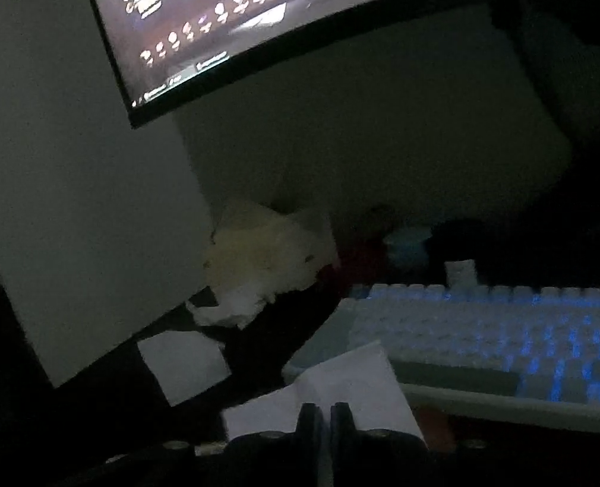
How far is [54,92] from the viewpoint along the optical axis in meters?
1.000

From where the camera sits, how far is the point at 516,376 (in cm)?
25.1

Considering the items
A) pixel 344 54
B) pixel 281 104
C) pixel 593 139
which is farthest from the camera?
pixel 281 104

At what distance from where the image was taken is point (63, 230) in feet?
3.706

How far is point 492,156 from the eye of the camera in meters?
0.468

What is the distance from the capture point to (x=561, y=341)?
26.0 cm

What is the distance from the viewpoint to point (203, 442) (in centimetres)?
31.4

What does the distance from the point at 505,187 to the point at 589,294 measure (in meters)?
0.209

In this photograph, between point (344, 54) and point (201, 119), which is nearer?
point (344, 54)

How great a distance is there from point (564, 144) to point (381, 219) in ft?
0.870

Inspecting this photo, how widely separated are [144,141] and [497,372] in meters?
0.810

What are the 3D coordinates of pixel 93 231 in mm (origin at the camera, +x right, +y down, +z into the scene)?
(-571, -49, 1142)

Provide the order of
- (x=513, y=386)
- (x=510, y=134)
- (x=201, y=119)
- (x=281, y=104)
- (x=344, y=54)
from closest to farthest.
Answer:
(x=513, y=386) → (x=510, y=134) → (x=344, y=54) → (x=281, y=104) → (x=201, y=119)

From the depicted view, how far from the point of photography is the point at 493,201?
1.595ft

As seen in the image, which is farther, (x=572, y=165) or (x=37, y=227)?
(x=37, y=227)

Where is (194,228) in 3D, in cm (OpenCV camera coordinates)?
(-20.8, -3.3, 86.7)

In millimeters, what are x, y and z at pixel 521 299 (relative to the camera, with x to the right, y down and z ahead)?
(174, 39, 317)

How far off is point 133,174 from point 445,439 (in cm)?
87.6

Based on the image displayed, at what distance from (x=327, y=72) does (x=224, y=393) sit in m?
0.417

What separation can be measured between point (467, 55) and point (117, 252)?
968mm

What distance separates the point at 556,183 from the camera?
16.77 inches

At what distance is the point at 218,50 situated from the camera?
31.2cm

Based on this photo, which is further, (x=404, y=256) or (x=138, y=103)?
(x=404, y=256)
